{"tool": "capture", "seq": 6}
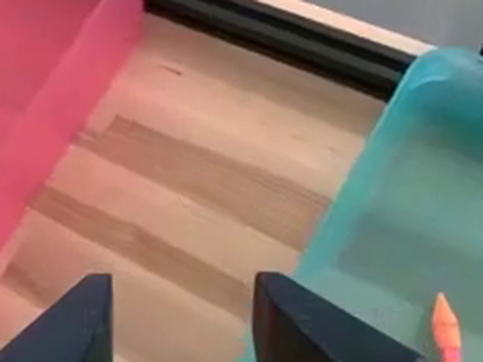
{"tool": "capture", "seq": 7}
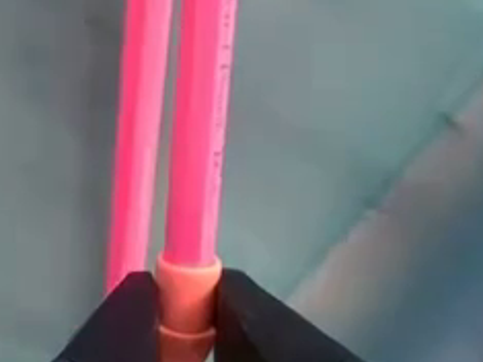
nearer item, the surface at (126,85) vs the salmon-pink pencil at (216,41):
The salmon-pink pencil at (216,41).
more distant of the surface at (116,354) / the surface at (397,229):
The surface at (397,229).
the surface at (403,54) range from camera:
14 cm.
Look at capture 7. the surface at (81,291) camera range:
14 cm.
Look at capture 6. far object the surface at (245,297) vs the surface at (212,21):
The surface at (212,21).
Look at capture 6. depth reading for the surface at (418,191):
36 cm.
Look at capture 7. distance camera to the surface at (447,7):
14 cm.
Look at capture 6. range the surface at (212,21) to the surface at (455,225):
17 cm.
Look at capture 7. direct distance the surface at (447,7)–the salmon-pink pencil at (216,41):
6 cm.
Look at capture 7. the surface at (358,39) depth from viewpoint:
14 cm.
